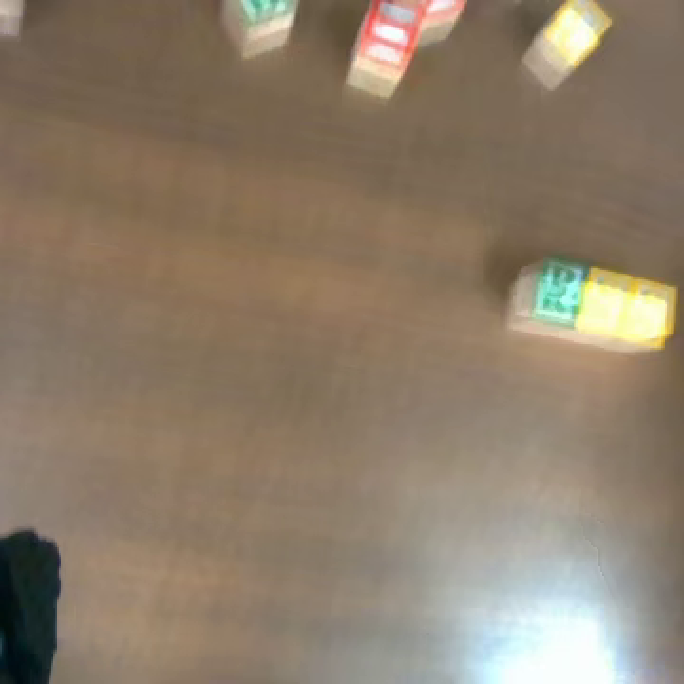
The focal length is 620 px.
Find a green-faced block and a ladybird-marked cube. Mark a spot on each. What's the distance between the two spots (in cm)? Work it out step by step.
Green-faced block: at (561, 278), depth: about 36.6 cm
Ladybird-marked cube: at (565, 44), depth: about 38.9 cm
Gap in the image plane: about 15.2 cm
Depth gap = 38.9 - 36.6 = 2.3 cm
Total distance = sqrt(gap in the image plane^2 + depth gap^2) = sqrt(15.2^2 + 2.3^2) = 15.4 cm
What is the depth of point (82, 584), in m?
0.312
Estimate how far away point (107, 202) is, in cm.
33.8
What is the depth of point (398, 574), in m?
0.351
